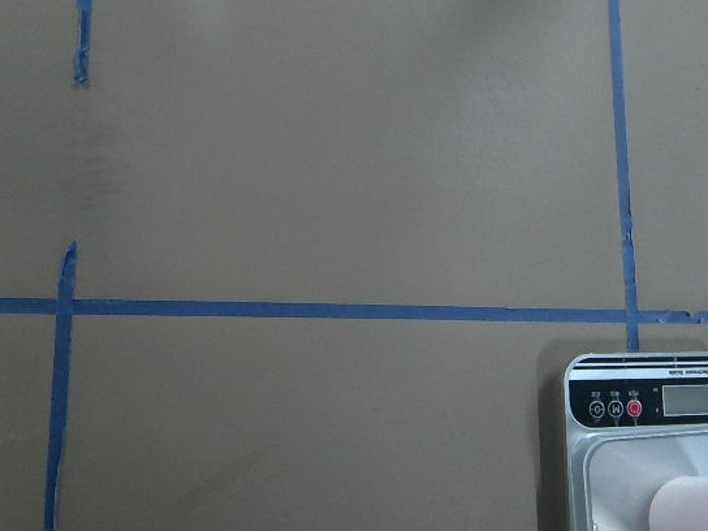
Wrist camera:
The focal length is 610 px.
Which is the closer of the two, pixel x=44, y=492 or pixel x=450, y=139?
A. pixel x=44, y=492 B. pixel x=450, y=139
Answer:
A. pixel x=44, y=492
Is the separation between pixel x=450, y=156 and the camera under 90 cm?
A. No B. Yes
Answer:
B. Yes
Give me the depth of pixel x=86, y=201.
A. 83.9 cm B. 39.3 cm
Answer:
B. 39.3 cm
